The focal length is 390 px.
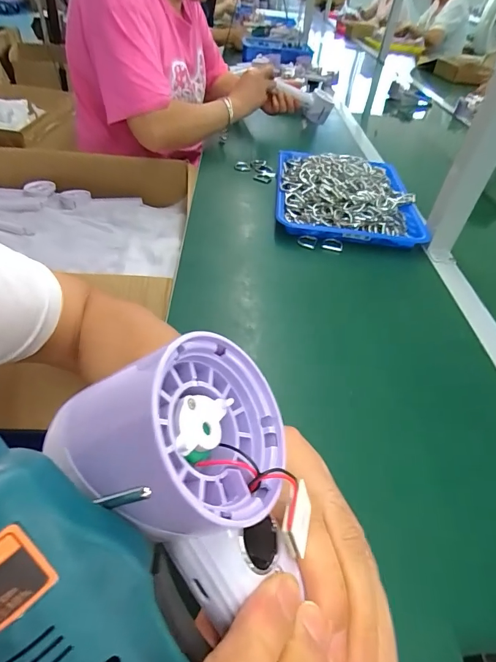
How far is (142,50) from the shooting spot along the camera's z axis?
0.77m

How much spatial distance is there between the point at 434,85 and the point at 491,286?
1.74 meters

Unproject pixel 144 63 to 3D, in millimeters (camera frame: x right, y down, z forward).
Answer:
(-206, -531, 766)

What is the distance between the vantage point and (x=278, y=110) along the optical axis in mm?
1002

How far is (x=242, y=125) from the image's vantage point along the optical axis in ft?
3.44

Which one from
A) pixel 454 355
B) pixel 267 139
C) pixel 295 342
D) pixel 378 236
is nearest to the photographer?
pixel 454 355

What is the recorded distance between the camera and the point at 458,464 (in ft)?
1.25

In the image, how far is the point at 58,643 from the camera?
87mm

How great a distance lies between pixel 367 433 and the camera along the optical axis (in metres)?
0.45

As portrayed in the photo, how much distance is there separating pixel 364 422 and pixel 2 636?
16.61 inches

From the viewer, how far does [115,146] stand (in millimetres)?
982

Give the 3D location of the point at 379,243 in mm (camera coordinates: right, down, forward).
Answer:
(218, -145, 636)

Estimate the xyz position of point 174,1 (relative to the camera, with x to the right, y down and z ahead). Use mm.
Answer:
(-178, -800, 937)

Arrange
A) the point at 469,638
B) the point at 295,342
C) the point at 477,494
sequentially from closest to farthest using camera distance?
1. the point at 469,638
2. the point at 477,494
3. the point at 295,342

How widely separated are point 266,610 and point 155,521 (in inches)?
1.76

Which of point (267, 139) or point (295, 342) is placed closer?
point (295, 342)

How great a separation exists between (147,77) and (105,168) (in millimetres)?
217

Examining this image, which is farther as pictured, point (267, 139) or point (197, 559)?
point (267, 139)

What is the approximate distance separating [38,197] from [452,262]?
0.82 m

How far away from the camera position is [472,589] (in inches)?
11.72

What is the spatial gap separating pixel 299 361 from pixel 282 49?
1.64 m

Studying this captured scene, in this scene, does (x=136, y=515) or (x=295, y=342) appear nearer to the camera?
(x=136, y=515)

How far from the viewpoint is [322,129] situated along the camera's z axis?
121.8cm
